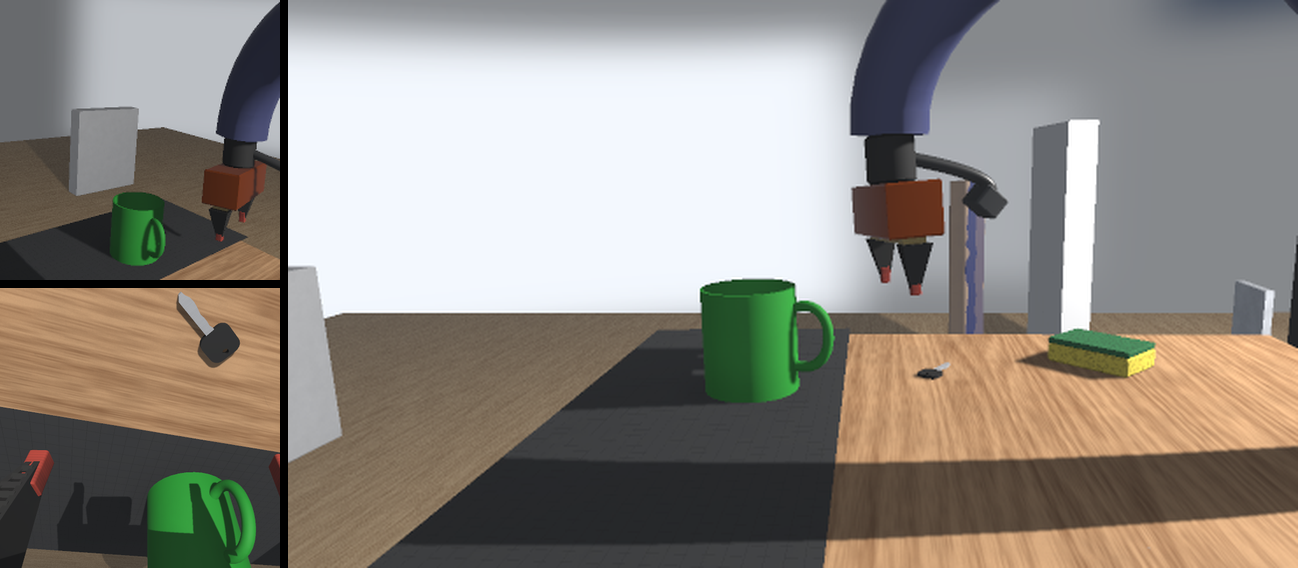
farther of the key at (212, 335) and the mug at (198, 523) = the mug
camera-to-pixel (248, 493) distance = 10.5 inches
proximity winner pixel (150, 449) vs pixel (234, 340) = pixel (234, 340)
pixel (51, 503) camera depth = 11.1 inches
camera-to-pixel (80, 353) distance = 6.5 inches
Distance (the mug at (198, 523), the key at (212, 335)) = 5.8 inches
